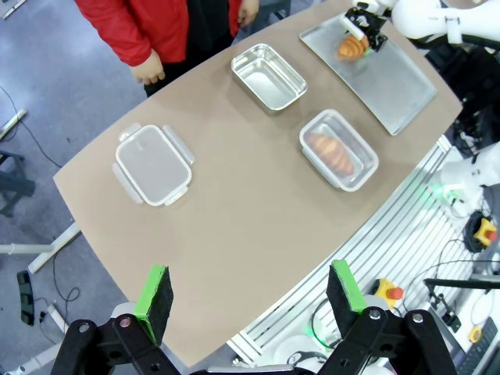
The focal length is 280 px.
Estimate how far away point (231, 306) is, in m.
0.611
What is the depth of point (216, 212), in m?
0.645
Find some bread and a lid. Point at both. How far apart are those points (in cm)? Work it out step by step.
Bread: at (330, 150), depth ~ 66.8 cm
Lid: at (148, 158), depth ~ 65.0 cm
Offset in the image plane ~ 44.1 cm
Depth offset = 66.8 - 65.0 = 1.8 cm
Total distance = sqrt(offset in the image plane**2 + depth offset**2) = sqrt(44.1**2 + 1.8**2) = 44.1 cm
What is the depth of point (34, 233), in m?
1.365
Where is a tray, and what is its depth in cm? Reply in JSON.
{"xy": [386, 80], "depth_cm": 76.3}
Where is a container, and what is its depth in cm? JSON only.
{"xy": [261, 70], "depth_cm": 72.4}
